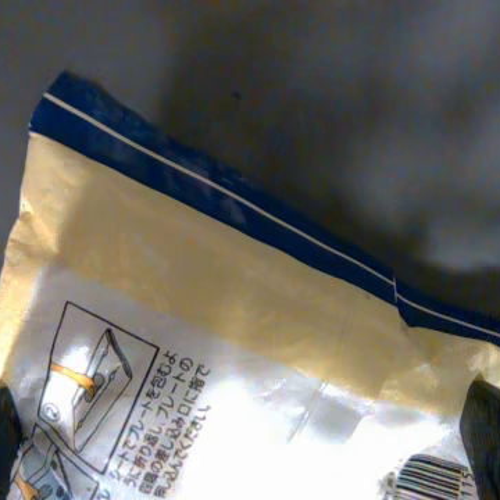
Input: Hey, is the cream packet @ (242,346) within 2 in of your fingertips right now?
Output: yes
